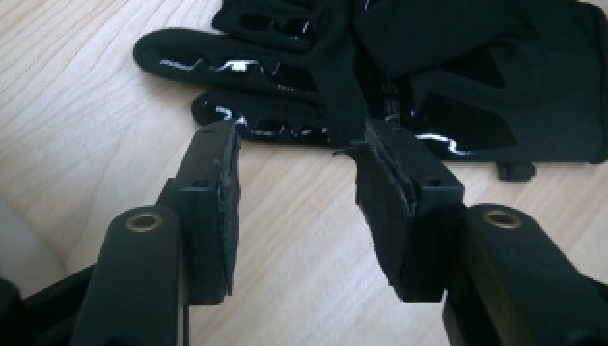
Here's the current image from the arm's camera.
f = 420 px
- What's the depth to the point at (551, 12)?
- 0.211 m
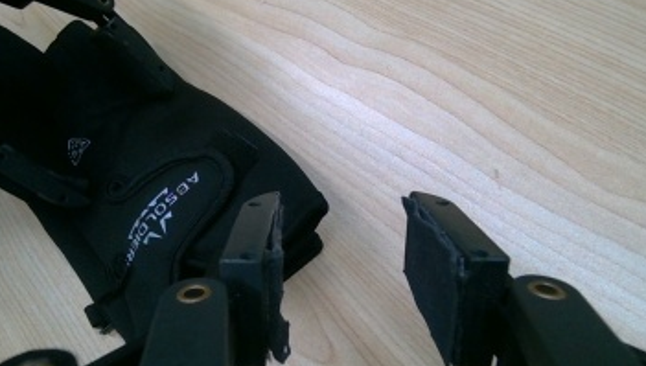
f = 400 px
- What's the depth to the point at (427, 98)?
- 0.195 m
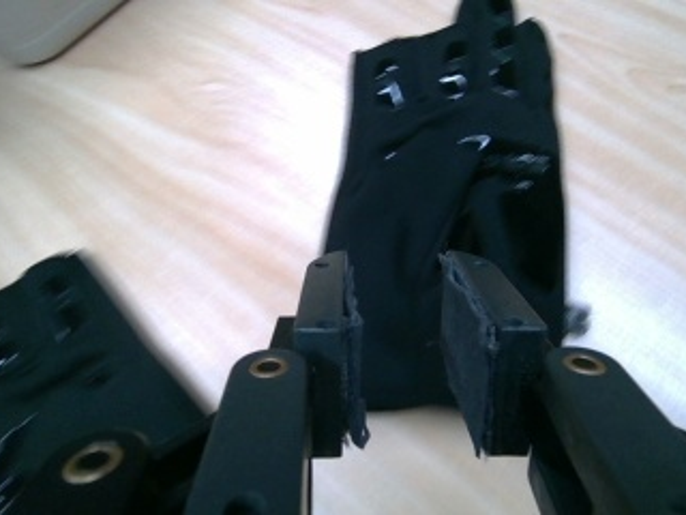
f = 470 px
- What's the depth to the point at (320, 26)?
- 0.265 m
